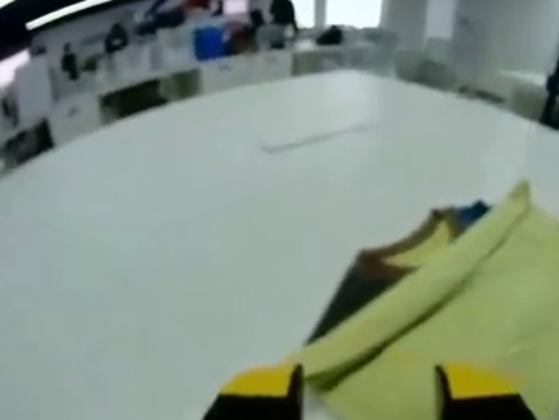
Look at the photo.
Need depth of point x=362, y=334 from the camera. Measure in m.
Around 0.211 metres.
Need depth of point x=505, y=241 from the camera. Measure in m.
Around 0.286 metres.
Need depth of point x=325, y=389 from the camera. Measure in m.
Around 0.188 metres.
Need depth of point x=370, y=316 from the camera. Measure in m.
Around 0.224 metres.
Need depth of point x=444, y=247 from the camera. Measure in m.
Around 0.292 metres.
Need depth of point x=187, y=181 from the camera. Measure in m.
Around 0.481 metres.
